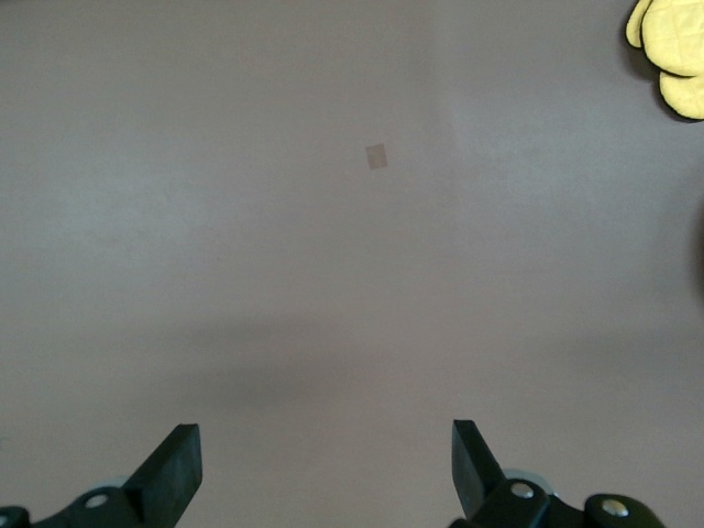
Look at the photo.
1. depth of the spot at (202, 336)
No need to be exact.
Roughly 0.59m.
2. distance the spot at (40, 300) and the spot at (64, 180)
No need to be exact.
Roughly 0.18m.
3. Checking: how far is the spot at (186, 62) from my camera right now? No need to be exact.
Roughly 0.56m.
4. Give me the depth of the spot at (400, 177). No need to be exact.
Roughly 0.55m.
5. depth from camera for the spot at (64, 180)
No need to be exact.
Roughly 0.59m.
